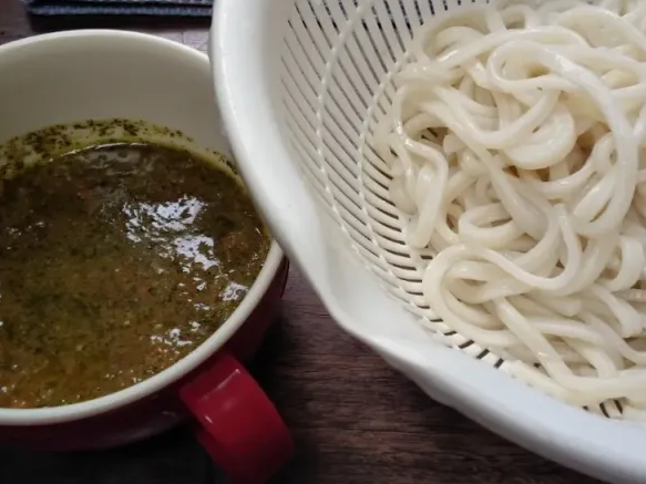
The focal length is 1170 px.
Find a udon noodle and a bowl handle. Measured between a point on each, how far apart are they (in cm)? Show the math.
Udon noodle: pixel (636, 198), depth: about 37.4 cm
Bowl handle: pixel (237, 422), depth: about 30.7 cm
Offset in the image plane: about 13.2 cm
Depth offset = 37.4 - 30.7 = 6.7 cm
Total distance = sqrt(offset in the image plane^2 + depth offset^2) = sqrt(13.2^2 + 6.7^2) = 14.8 cm
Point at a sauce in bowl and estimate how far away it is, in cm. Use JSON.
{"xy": [90, 273], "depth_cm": 36.0}
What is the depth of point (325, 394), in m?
0.370
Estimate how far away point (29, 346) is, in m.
0.347
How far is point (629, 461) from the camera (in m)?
0.263
